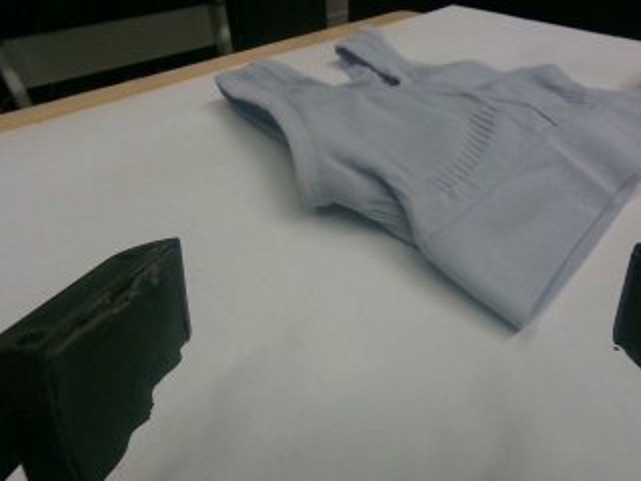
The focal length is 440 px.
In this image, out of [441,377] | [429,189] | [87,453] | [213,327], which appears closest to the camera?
[87,453]

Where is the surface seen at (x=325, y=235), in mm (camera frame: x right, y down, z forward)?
(4, -3, 249)

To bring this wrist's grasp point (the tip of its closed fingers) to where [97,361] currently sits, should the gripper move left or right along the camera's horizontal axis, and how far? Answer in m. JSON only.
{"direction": "left", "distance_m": 0.052}

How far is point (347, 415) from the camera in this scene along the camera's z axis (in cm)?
16.5

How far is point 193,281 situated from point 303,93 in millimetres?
159

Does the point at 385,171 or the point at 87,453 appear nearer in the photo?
the point at 87,453

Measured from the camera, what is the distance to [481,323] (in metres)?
0.19

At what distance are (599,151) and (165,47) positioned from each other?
1.82 m

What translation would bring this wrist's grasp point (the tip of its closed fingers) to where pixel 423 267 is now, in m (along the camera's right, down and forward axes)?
(0.034, 0.007, 0.112)

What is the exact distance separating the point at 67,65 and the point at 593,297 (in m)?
1.80

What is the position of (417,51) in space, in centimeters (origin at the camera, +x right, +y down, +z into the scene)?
(11.3, -21.9, 49.2)

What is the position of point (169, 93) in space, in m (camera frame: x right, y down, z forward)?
(-0.142, -0.140, 0.428)

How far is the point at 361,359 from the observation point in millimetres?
184

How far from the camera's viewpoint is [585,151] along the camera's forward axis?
26.9 centimetres

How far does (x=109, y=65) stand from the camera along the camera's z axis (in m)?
1.65

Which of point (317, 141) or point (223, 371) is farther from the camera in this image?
point (317, 141)

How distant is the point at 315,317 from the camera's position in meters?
0.20

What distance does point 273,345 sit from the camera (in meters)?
0.19

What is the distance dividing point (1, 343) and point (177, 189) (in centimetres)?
24.6

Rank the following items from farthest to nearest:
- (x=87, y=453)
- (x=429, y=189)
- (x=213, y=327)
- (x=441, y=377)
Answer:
(x=429, y=189) > (x=213, y=327) > (x=441, y=377) > (x=87, y=453)

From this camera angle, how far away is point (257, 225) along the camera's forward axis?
0.854ft

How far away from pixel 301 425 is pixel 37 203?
231 millimetres

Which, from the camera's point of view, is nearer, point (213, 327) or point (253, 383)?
point (253, 383)

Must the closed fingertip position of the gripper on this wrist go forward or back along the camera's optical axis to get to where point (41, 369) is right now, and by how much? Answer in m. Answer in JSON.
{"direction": "back", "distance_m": 0.055}

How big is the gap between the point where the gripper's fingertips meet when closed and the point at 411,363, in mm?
84

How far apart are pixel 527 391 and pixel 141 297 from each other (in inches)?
6.05

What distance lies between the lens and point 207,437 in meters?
0.16
